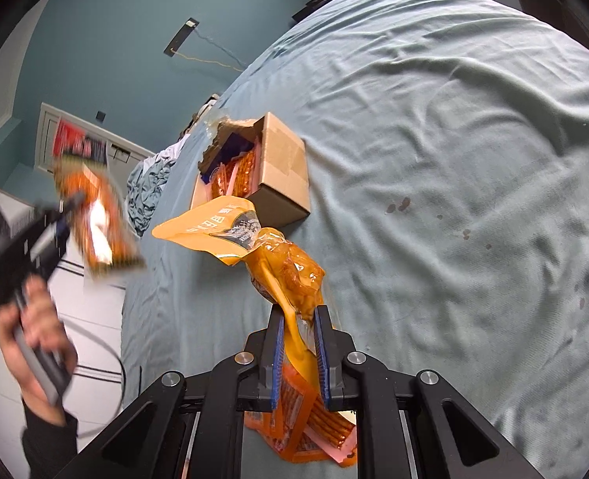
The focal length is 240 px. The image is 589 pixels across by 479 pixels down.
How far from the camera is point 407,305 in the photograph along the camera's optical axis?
0.175 m

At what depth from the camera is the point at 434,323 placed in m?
0.154

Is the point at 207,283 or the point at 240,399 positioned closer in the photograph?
the point at 240,399

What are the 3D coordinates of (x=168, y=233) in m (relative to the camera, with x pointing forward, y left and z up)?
(0.107, 0.061, 0.003)

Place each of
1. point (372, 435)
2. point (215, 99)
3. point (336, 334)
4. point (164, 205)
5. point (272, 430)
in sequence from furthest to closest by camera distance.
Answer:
point (215, 99), point (164, 205), point (272, 430), point (336, 334), point (372, 435)

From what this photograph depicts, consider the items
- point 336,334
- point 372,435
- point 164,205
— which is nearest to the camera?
point 372,435

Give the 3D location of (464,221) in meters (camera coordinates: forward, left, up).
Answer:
(0.158, -0.134, 0.016)

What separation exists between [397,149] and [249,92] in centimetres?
56.6

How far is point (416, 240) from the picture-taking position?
0.184 m

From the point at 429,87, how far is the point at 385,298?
23.9 cm

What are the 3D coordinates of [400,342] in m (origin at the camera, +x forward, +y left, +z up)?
(0.167, -0.084, -0.081)

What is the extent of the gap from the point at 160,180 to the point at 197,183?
2.513 ft

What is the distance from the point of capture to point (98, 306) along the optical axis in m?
1.183

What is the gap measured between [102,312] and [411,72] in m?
1.848

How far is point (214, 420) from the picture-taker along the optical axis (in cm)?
4.6

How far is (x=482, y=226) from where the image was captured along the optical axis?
14.5 cm

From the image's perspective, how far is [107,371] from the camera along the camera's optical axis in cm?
98.8

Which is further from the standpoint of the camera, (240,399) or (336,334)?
(336,334)

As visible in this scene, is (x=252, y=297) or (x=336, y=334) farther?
(x=252, y=297)

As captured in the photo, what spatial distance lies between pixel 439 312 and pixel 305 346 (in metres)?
0.116

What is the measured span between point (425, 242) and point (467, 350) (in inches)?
3.69

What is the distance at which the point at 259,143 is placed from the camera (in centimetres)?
30.3

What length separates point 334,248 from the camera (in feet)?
0.788
